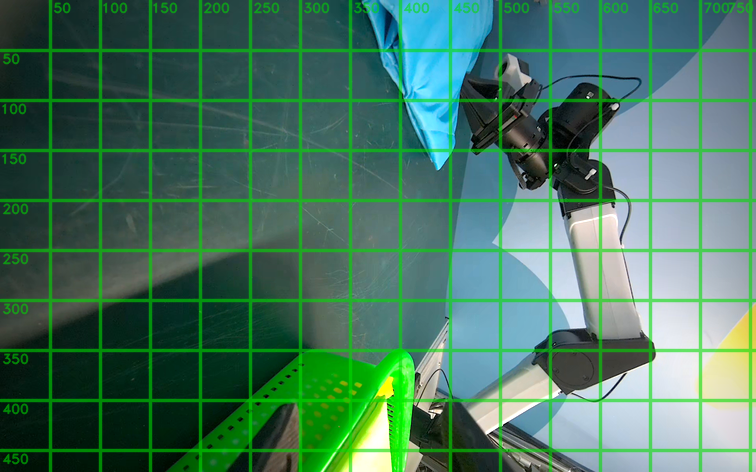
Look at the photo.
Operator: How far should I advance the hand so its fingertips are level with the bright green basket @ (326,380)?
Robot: Approximately 8.2 centimetres
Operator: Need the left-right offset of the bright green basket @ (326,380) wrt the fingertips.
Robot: 3.8 centimetres left
